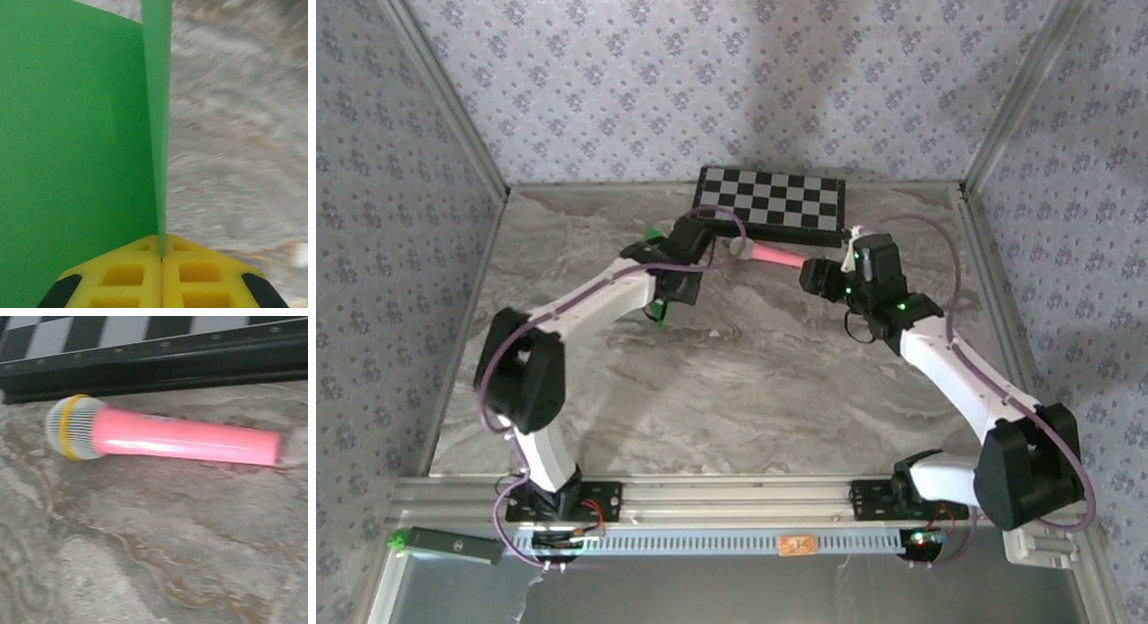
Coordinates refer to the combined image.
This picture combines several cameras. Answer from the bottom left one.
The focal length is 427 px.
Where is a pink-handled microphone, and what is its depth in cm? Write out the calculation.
Pixel: (166, 437)
Edge pixels: (44, 426), (276, 433)
Size in the image = sqrt((276 - 44)^2 + (433 - 426)^2) = 232 px
Real size ≈ 17.1 cm
Depth = focal length * real size / size in the image = 427 * 17.1 / 232 = 31.5 cm
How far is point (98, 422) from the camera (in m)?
0.31
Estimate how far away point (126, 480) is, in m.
0.34
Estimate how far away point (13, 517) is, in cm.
37.5
